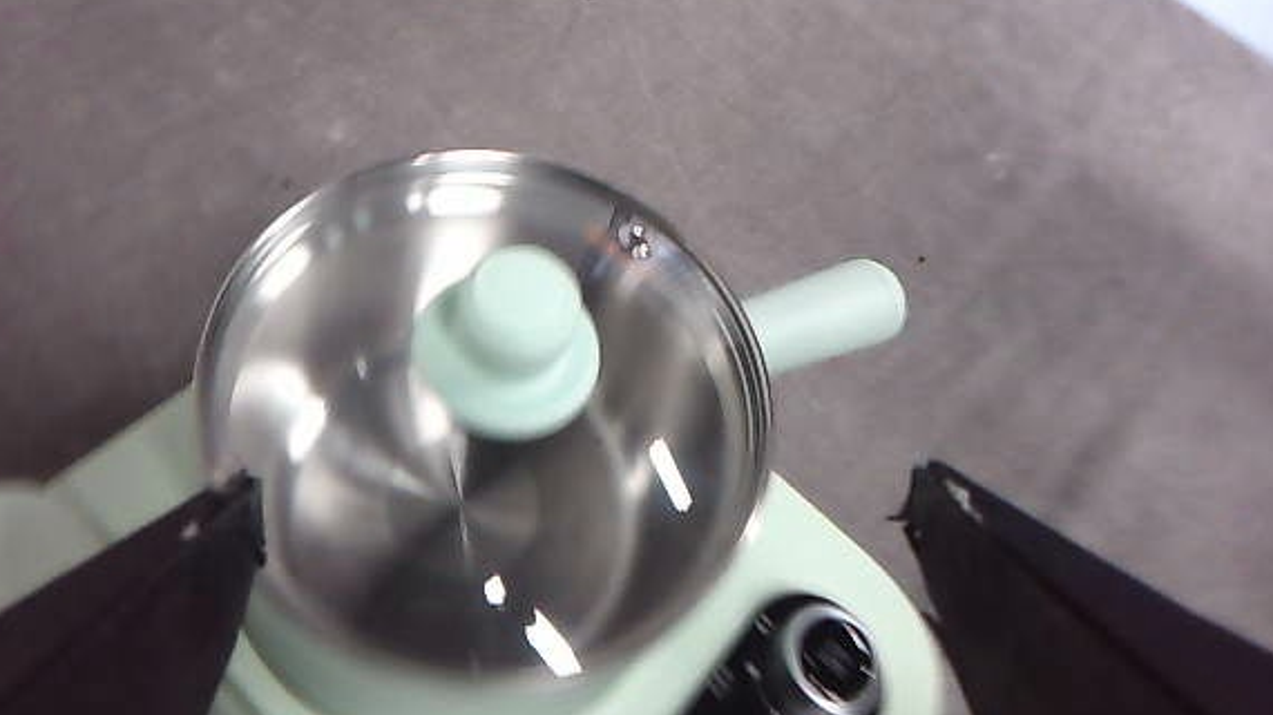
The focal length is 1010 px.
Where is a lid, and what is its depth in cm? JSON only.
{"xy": [487, 401], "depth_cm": 25.4}
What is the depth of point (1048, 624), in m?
0.09
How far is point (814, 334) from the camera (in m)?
0.35
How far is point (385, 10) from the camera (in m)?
0.56
